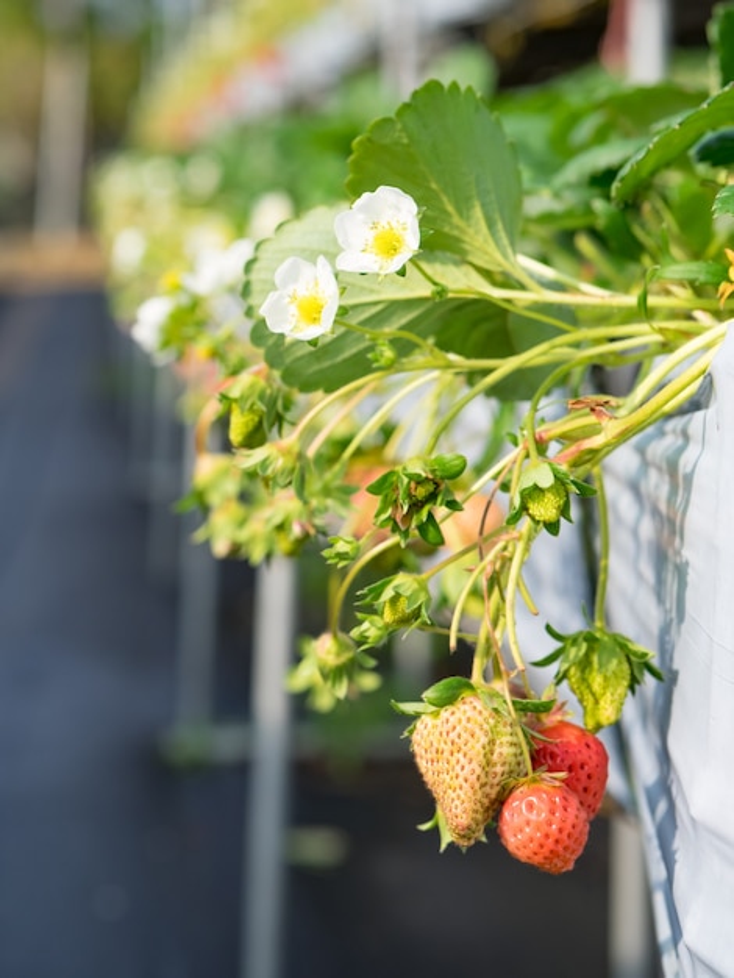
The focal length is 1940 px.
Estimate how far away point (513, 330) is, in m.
0.588
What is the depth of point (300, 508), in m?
0.592
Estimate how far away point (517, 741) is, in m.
0.493
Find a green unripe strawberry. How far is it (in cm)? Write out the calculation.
Pixel: (469, 763)
Edges: (467, 845), (469, 694)
Size in pixels = √((469 − 467)² + (845 − 694)²) = 151 px
Real size ≈ 3.8 cm
Distance = focal length × real size ÷ size in pixels = 1940 × 3.8 ÷ 151 = 48.8 cm
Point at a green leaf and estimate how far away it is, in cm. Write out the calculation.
Pixel: (386, 314)
Edges: (245, 289), (555, 333)
Size in pixels = √((555 − 245)² + (333 − 289)²) = 313 px
Real size ≈ 9.1 cm
Distance = focal length × real size ÷ size in pixels = 1940 × 9.1 ÷ 313 = 56.4 cm
